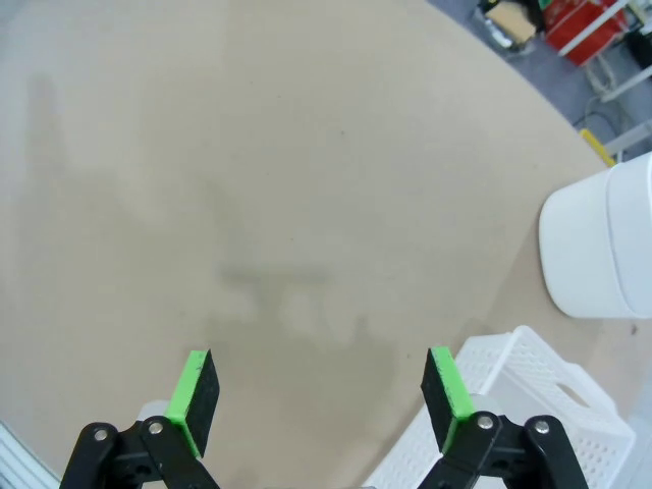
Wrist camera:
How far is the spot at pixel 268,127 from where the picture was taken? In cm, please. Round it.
about 28 cm
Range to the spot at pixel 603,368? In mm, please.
about 315 mm
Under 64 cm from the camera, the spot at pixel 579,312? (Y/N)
Y
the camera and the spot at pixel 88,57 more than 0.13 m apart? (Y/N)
Y
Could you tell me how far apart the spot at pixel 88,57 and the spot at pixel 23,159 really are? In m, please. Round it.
about 0.11 m
